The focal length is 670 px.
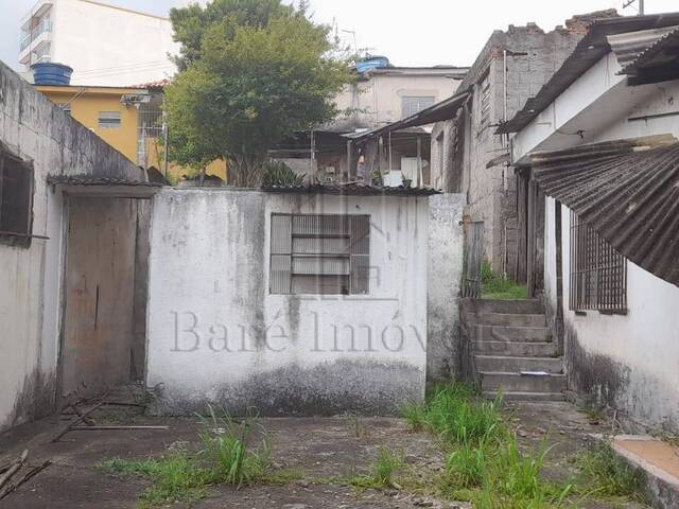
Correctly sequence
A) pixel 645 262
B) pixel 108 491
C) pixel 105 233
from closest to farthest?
pixel 645 262 → pixel 108 491 → pixel 105 233

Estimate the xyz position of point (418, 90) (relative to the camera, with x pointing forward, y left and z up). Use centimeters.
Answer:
(2328, -276, 573)

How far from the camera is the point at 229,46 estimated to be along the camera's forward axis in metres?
16.3

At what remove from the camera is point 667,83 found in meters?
6.04

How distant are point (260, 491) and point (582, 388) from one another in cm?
486

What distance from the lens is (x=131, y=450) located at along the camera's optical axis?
616 cm

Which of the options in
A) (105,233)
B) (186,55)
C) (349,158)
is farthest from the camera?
(186,55)

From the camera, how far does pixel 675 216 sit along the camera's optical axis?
4.06m

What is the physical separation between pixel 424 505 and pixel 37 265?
16.3 ft

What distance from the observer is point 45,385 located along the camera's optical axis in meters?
7.52

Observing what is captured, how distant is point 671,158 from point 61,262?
6.65 metres

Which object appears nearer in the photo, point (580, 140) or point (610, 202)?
point (610, 202)

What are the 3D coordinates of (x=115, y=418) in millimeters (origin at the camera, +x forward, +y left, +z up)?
(7582, 2552, -1865)

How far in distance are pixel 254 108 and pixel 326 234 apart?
8.99 m

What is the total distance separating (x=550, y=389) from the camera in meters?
8.67

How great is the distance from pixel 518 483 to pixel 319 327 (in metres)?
3.80

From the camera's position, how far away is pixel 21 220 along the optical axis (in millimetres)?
6793

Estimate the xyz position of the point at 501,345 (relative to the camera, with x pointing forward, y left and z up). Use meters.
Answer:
(9.15, -2.22, -1.25)

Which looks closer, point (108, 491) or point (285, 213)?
point (108, 491)

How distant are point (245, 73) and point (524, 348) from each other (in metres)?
10.6

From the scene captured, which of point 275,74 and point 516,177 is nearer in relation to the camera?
point 516,177

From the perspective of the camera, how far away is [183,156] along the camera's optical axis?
1869cm

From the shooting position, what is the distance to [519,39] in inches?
484
